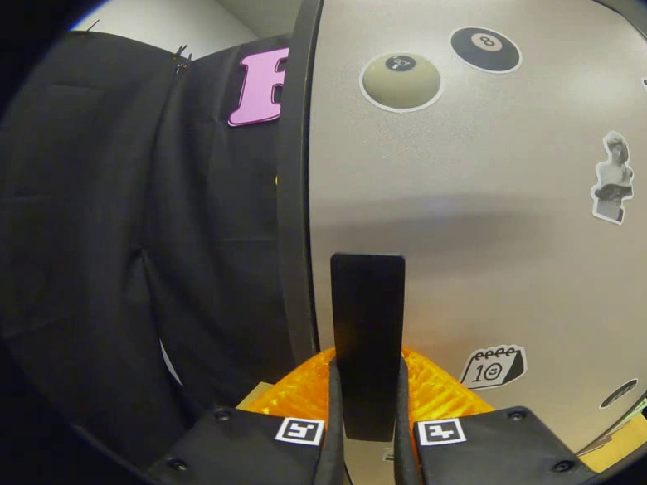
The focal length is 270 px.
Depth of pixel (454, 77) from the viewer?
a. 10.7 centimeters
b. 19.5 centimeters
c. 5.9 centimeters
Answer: a
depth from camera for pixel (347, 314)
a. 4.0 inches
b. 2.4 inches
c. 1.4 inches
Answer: a
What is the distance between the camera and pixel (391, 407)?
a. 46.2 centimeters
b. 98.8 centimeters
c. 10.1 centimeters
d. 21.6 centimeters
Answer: c
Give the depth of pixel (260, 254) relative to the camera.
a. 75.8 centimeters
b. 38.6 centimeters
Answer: a
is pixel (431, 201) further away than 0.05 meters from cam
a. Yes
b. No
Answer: a
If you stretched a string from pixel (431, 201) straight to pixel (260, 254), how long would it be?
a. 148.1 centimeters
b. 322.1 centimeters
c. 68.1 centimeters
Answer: c
